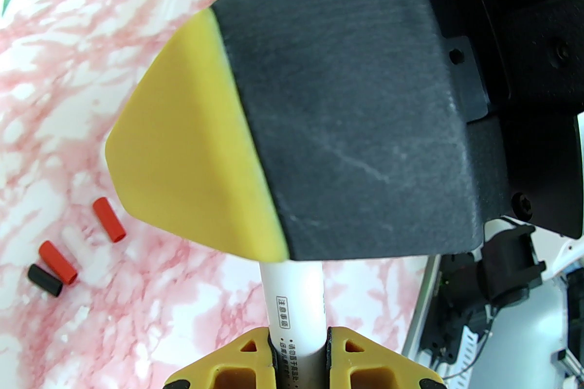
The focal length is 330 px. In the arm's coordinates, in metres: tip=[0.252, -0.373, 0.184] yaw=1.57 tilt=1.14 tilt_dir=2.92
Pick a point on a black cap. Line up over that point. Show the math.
Black cap: at (40, 277)
Where the gripper would land: (285, 333)
Gap right in the image ≈ -0.131 m
Gap up in the image ≈ 0.032 m
Image right, in the arm's axes = (cos(yaw), sin(yaw)) = (cos(1.57), sin(1.57)) = (0.001, 1.000)
Image up, in the arm's axes = (-sin(yaw), cos(yaw)) = (-1.000, 0.001)
Move = gap right * image right + gap up * image up = -0.131 * (0.001, 1.000) + 0.032 * (-1.000, 0.001) = (-0.032, -0.131) m
New position = tip + move = (0.252, -0.373) + (-0.032, -0.131) = (0.220, -0.504) m
Length of the move = sqrt((-0.032)^2 + (-0.131)^2) = 0.135 m
Lined up before moving (within 0.02 m)? 0.135 >= 0.02, so no
